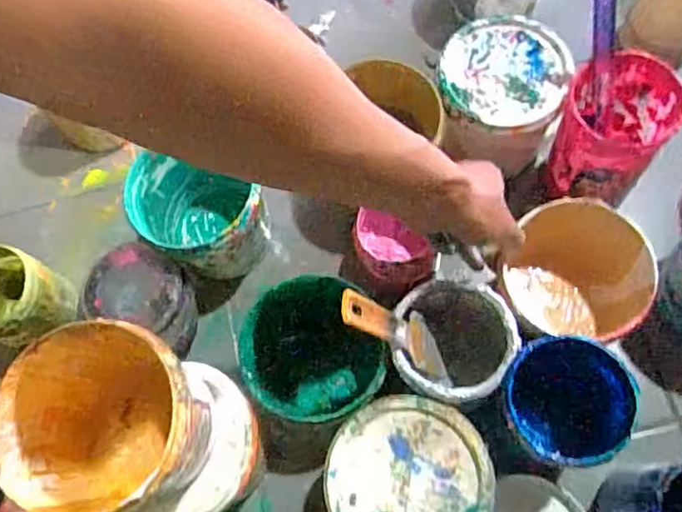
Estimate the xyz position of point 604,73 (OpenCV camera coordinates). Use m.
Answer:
(0.232, -0.160, 0.551)

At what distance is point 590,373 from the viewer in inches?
18.26

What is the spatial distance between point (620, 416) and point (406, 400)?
158 millimetres

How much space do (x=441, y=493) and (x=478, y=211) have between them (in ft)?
0.711

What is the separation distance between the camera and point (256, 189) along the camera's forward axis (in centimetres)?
57.2

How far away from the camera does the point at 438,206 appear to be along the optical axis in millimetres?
429

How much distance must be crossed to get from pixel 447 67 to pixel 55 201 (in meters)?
0.475

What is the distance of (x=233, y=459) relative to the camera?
1.629 ft

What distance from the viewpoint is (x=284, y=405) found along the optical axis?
0.519 metres

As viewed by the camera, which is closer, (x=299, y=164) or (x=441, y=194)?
(x=299, y=164)

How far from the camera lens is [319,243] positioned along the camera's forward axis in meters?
0.717

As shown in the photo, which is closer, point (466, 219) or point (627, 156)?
point (466, 219)

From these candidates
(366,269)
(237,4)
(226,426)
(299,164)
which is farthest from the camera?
(366,269)

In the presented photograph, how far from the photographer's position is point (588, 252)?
0.576 m

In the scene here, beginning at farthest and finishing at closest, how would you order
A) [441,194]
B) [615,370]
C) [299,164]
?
[615,370] → [441,194] → [299,164]

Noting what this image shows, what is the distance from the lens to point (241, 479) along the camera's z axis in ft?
1.621

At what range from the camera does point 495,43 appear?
0.606 meters

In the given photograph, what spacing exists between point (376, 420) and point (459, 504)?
0.089 m

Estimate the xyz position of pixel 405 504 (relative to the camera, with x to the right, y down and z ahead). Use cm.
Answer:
(4.9, 19.0, 47.9)

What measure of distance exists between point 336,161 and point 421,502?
0.288m

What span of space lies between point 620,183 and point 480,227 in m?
0.217

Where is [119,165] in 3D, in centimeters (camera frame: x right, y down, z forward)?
(-26.3, -10.8, 75.0)

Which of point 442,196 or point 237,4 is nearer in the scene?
point 237,4
